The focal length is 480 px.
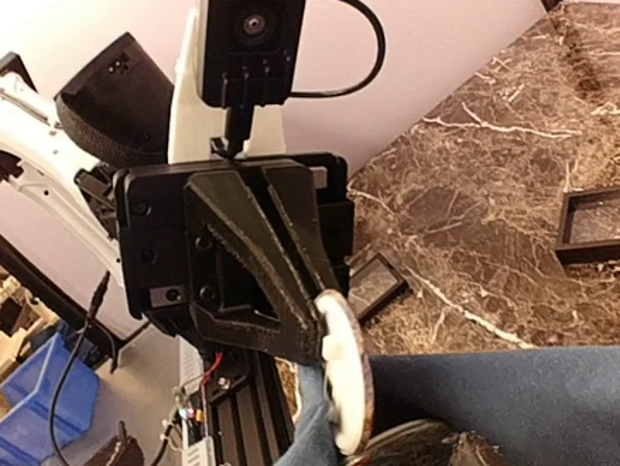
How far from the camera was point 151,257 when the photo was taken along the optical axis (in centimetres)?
18.6

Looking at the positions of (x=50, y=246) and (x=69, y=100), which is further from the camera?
(x=50, y=246)

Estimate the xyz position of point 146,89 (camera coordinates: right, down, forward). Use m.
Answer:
(-0.082, -0.072, 0.227)

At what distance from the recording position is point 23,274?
71.0 cm

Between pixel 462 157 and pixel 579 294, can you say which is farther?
pixel 462 157

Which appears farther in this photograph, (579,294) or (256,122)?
(579,294)

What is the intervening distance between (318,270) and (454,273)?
0.35m

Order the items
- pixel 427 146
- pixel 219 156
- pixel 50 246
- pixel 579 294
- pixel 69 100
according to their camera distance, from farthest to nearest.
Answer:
pixel 50 246
pixel 427 146
pixel 579 294
pixel 69 100
pixel 219 156

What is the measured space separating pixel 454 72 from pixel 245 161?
2.096 feet

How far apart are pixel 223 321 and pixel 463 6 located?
71.3cm

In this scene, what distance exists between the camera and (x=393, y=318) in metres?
0.47

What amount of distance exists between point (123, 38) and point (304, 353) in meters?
0.18

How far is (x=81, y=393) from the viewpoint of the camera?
0.71 m

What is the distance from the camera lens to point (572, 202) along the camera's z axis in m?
0.40

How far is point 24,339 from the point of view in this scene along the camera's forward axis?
1.21 meters

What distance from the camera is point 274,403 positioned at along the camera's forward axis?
0.48m

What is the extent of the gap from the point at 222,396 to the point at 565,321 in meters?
0.38

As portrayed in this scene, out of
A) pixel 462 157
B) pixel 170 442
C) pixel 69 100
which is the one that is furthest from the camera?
pixel 462 157

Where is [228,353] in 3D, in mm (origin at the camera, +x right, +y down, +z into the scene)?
(-101, 150, 583)

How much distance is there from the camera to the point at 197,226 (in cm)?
17.1

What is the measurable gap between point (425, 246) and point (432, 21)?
1.295 feet

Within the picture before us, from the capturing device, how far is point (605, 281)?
0.34 m

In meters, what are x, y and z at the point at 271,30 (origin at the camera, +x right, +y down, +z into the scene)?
(-0.013, -0.070, 0.157)
